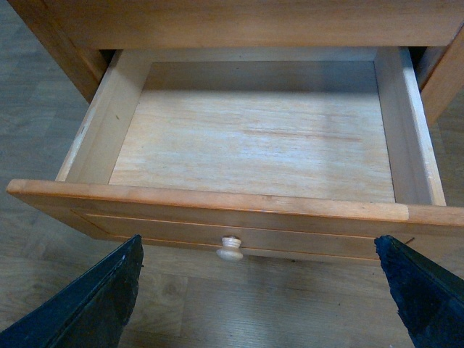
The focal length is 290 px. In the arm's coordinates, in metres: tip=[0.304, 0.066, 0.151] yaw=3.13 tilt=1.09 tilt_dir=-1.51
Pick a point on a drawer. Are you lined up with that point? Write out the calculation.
Drawer: at (218, 206)
Going straight down, the gripper lands at: (271, 335)
Error right in the picture ≈ -0.030 m
Error up in the picture ≈ 0.059 m
Picture right, in the arm's axes = (cos(yaw), sin(yaw)) = (cos(3.13), sin(3.13)) = (-1.000, 0.012)
Picture up, in the arm's axes = (-sin(yaw), cos(yaw)) = (-0.012, -1.000)
Move = error right × picture right + error up × picture up = -0.030 × (-1.000, 0.012) + 0.059 × (-0.012, -1.000) = (0.029, -0.059) m
Goal = tip + move = (0.304, 0.066) + (0.029, -0.059) = (0.333, 0.007) m
Distance to move = √(0.029² + (-0.059)²) = 0.066 m
Lined up (within 0.02 m)? 0.066 ≥ 0.02, so no
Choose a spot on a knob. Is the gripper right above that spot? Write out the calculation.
Knob: at (230, 249)
Going straight down, the gripper lands at: (271, 335)
Error right in the picture ≈ -0.030 m
Error up in the picture ≈ 0.048 m
Picture right, in the arm's axes = (cos(yaw), sin(yaw)) = (cos(3.13), sin(3.13)) = (-1.000, 0.012)
Picture up, in the arm's axes = (-sin(yaw), cos(yaw)) = (-0.012, -1.000)
Move = error right × picture right + error up × picture up = -0.030 × (-1.000, 0.012) + 0.048 × (-0.012, -1.000) = (0.029, -0.048) m
Goal = tip + move = (0.304, 0.066) + (0.029, -0.048) = (0.333, 0.018) m
Distance to move = √(0.029² + (-0.048)²) = 0.056 m
Lined up (within 0.02 m)? 0.056 ≥ 0.02, so no
